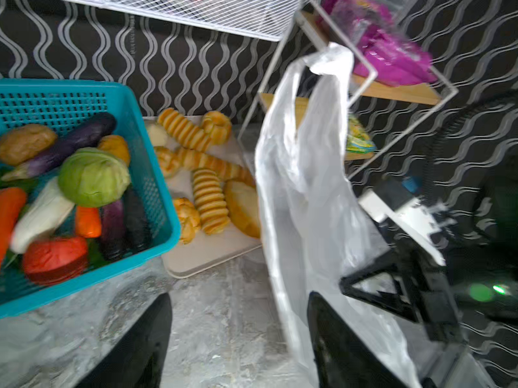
Q: Would shifting the gripper to the left, as the camera sees it, shrink its sideways misalignment with the carrot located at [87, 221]?
A: yes
Q: If the gripper and the carrot were listed in the camera's left-to-right order, would the carrot come first?
A: yes
Q: If the goal is to get the green cabbage farther from the photo's vertical midline, should I tap its right or left side?
A: right
